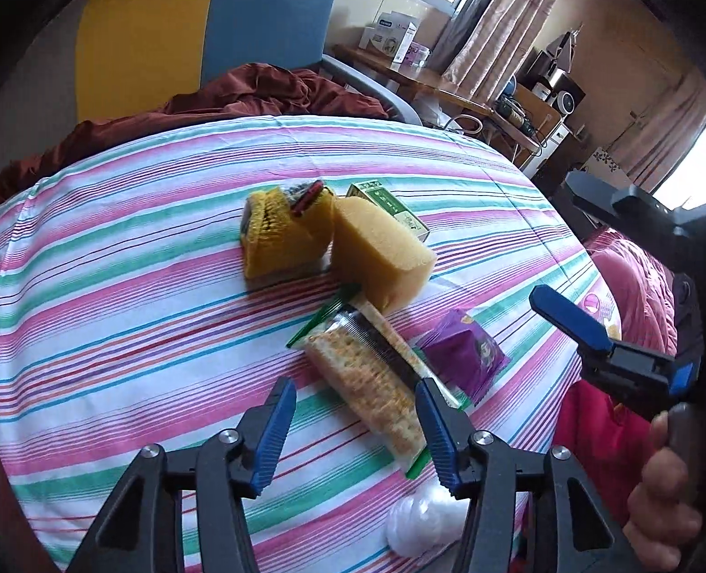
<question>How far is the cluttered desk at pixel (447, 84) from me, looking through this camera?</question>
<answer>100.5cm</answer>
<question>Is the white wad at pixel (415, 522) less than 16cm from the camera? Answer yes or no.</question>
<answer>Yes</answer>
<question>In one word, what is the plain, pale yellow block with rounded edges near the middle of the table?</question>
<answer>Sponge</answer>
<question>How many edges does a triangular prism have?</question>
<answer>A triangular prism has nine edges.</answer>
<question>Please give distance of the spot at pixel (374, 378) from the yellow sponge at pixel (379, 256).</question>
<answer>6.8cm</answer>
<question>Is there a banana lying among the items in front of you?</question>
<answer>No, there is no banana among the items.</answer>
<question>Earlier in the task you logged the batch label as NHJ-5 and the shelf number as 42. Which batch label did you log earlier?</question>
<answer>The batch label was NHJ-5.</answer>
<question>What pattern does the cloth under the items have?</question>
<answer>The cloth has colourful stripes on a white background.</answer>
